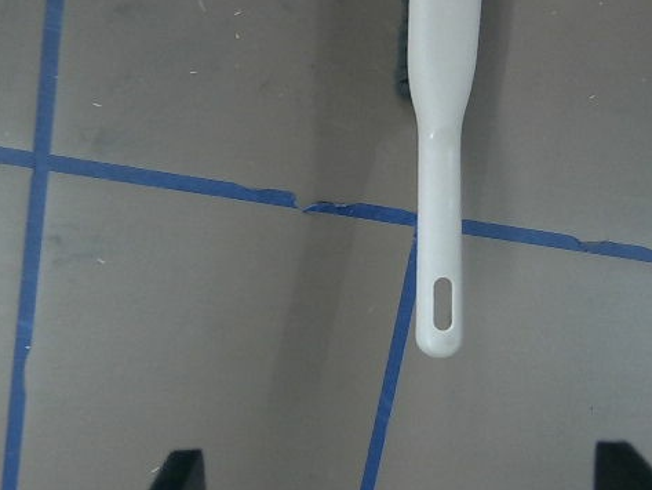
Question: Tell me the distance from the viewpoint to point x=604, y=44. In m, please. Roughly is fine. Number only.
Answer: 0.38

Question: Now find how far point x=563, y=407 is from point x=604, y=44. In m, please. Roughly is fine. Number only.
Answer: 0.24

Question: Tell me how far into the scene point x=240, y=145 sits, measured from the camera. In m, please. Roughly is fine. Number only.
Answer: 0.39

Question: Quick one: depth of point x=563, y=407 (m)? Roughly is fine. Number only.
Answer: 0.44

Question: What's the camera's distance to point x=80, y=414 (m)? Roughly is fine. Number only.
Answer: 0.42

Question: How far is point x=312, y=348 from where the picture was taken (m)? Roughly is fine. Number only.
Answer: 0.42

